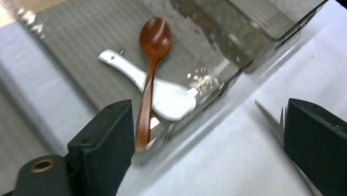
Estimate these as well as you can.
### the depth at the brown wooden spoon at 150,72?
Approximately 27.2 centimeters.

### How far away does the white ceramic spoon at 155,89 sit from the point where this was shot?
26.5 centimeters, roughly.

### Please report the distance between the lens and the spot at pixel 95,107.
26.3 centimeters, roughly.

### Which is closer: the spot at pixel 292,110, the spot at pixel 274,49?
The spot at pixel 292,110 sits closer.

